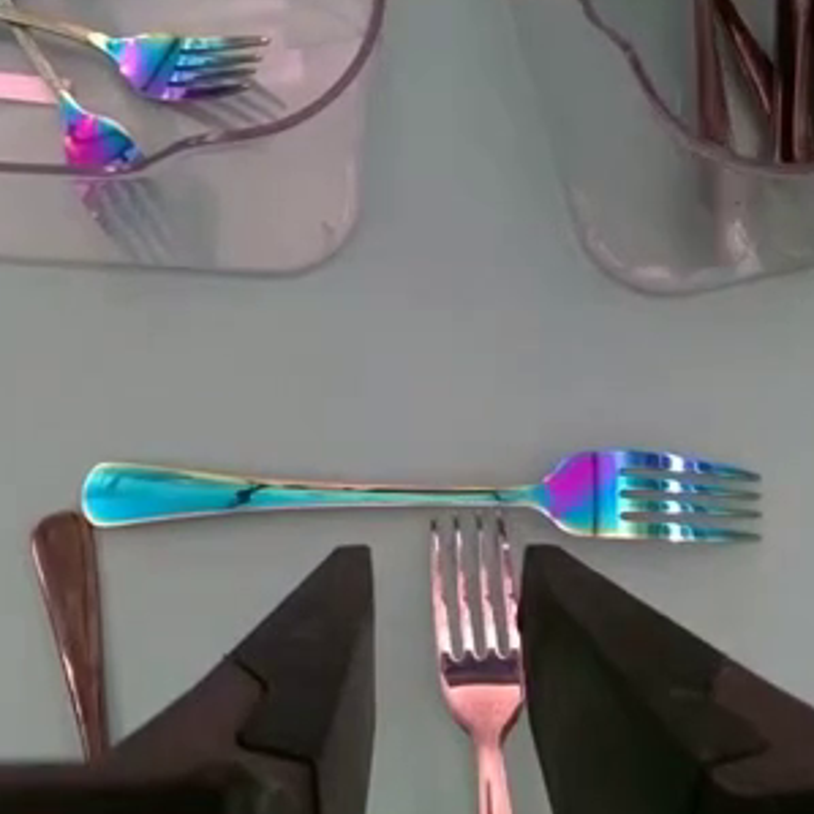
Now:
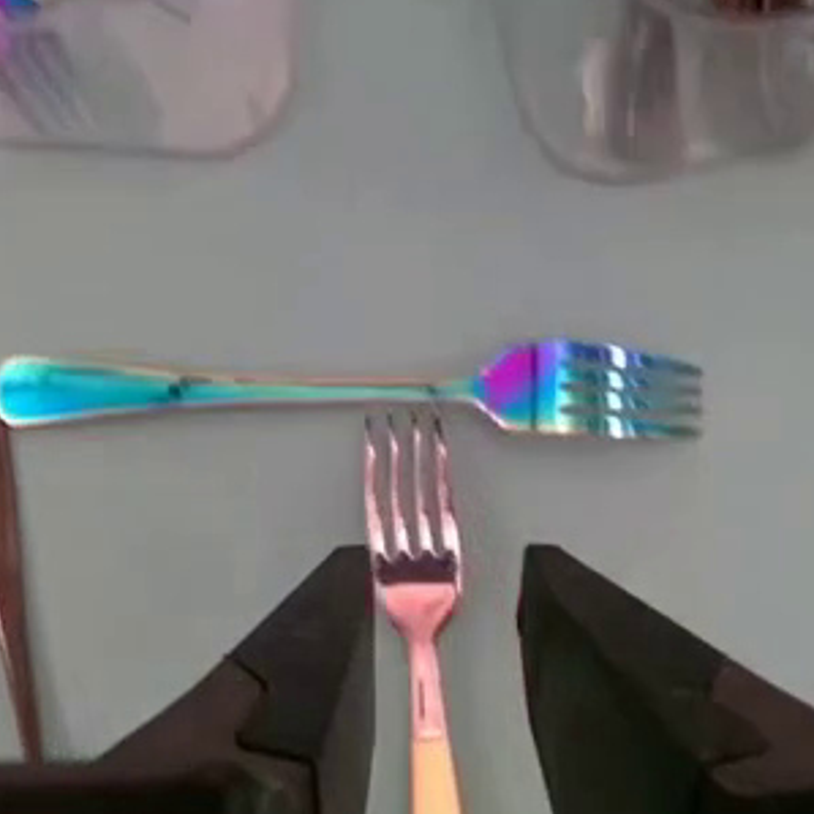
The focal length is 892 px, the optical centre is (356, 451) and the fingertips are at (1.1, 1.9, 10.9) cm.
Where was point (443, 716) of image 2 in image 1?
out of view
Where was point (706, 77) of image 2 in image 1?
[756, 213]
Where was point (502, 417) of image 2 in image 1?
[565, 522]
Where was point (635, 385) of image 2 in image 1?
[694, 491]
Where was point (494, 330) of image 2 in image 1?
[555, 438]
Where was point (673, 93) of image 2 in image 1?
[724, 225]
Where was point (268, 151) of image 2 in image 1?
[335, 269]
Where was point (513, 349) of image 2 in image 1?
[574, 457]
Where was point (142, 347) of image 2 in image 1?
[215, 454]
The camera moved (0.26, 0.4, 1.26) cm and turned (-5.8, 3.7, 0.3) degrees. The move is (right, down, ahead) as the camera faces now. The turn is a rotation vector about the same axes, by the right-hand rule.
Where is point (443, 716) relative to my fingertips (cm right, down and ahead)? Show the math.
In image 1: out of view, so can't triangulate
Depth by eye ≈ 25.0 cm
Right of the camera = (x − centre x) × depth ÷ focal length = (443 − 356) × 25.0 ÷ 892 = 2.4 cm
Down from the camera = (y − centre y) × depth ÷ focal length = (716 − 451) × 25.0 ÷ 892 = 7.4 cm
From the fingertips = (right, down, depth) − fingertips = (2.4, 7.4, 25.0) − (1.1, 1.9, 10.9) = (1.3, 5.5, 14.1) cm
Between the fingers? no
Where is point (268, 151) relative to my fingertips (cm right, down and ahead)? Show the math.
In image 1: (335, 269)
Lens distortion: small, but there's too little parallax to triangulate reliably
Depth by eye ≈ 26.7 cm
Right of the camera = (x − centre x) × depth ÷ focal length = (268 − 356) × 26.7 ÷ 892 = -2.6 cm
Down from the camera = (y − centre y) × depth ÷ focal length = (151 − 451) × 26.7 ÷ 892 = -9.0 cm
From the fingertips = (right, down, depth) − fingertips = (-2.6, -9.0, 26.7) − (1.1, 1.9, 10.9) = (-3.7, -10.9, 15.8) cm
Between the fingers? no
